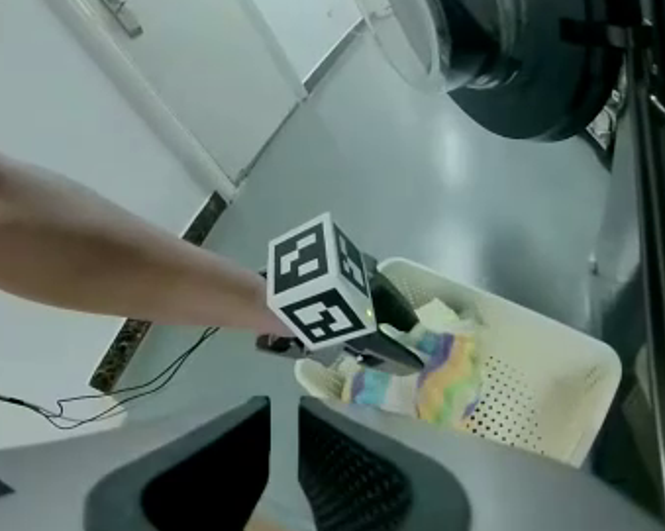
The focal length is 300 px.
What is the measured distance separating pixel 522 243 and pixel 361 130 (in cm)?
86.9

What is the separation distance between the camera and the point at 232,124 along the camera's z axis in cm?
132.3

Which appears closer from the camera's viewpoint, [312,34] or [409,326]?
[409,326]

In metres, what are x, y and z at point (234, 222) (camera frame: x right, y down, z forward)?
(-0.402, -0.178, 1.162)

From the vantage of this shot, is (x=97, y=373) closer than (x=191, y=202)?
Yes

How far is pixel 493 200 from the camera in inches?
27.16

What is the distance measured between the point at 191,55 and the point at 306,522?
1.681 m

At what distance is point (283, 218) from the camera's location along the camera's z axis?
1.032 metres

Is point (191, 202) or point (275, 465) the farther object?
point (191, 202)

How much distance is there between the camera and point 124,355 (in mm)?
855

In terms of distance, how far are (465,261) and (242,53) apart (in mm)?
1577

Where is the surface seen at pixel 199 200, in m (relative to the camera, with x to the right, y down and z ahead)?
(-0.570, -0.280, 1.169)

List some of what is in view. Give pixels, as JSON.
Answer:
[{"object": "basket", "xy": [552, 390]}, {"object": "cloth", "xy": [444, 371]}]

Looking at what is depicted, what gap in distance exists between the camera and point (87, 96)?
72.4 cm

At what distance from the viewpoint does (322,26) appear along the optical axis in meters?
2.126

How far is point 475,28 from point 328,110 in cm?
140.5

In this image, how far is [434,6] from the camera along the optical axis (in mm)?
250

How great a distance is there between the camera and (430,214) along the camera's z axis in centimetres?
75.3
